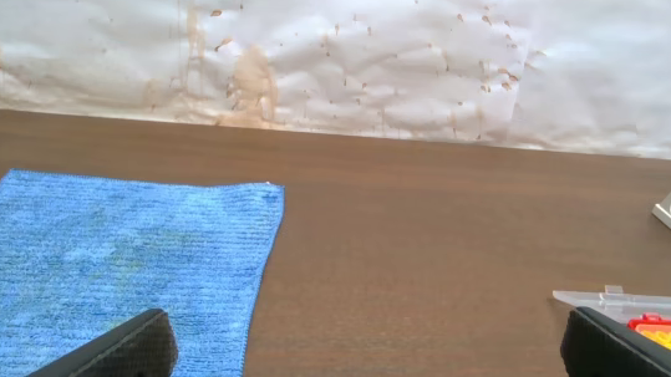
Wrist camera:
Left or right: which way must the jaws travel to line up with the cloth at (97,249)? left
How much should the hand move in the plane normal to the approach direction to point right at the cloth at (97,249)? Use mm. 241mm to the left, 132mm down
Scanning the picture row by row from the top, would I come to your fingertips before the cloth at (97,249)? no
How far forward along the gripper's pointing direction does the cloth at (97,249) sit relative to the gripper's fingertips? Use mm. ~201mm
